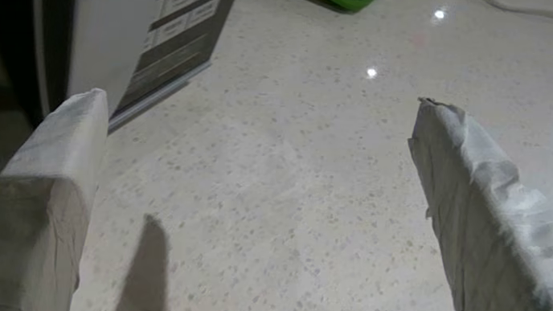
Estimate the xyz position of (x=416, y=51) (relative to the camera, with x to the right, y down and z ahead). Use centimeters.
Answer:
(11.7, -8.9, 45.1)

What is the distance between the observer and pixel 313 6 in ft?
1.425

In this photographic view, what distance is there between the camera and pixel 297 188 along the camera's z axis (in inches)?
13.29

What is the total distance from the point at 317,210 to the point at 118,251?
127 mm

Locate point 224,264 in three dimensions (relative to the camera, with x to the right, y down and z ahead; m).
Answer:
(-0.030, 0.062, 0.293)

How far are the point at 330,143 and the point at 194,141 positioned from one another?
0.097m

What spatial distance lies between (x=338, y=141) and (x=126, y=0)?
234mm

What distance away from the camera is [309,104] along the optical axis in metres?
0.379

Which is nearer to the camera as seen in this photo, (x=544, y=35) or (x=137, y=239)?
(x=137, y=239)

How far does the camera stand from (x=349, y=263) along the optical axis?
322 millimetres

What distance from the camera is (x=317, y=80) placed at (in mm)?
395

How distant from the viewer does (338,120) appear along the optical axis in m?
0.380

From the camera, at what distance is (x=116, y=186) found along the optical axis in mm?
295

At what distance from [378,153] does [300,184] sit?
0.232ft

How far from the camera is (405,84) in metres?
0.427

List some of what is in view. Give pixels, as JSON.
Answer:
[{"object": "white cable", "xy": [497, 4]}]

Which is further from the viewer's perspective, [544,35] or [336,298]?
[544,35]
